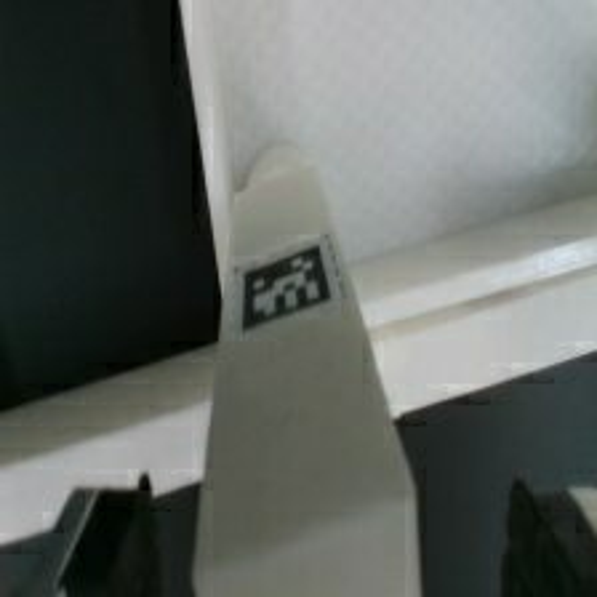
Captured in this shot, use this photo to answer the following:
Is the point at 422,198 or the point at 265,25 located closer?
the point at 265,25

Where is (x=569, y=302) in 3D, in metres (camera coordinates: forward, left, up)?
(0.169, -0.107, -0.002)

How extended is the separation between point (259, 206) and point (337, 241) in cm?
3.8

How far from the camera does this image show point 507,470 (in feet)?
0.73

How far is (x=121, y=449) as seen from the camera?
165 mm

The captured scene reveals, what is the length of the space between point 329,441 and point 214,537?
20 mm

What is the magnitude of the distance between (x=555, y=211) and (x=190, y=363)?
0.16 meters

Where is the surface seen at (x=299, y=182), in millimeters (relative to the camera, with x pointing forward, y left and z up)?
(144, 1, 21)

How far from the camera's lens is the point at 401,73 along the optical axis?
170 millimetres

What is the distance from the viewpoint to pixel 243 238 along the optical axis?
0.13m

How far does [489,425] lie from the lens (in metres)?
0.21

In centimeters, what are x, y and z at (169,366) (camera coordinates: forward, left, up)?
(18.2, 5.8, -1.8)

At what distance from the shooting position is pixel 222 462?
73 mm

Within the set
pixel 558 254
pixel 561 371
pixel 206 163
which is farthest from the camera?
pixel 561 371

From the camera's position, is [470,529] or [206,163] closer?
[206,163]

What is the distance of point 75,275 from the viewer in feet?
0.59

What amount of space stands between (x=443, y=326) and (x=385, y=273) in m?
0.03

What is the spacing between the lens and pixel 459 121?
0.578 feet

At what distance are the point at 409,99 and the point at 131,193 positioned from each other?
11.6 cm

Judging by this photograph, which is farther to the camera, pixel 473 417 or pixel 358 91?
pixel 473 417

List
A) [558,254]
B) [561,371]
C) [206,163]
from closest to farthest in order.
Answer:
1. [206,163]
2. [558,254]
3. [561,371]

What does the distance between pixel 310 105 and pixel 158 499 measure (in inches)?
5.08

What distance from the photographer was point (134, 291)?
0.601ft
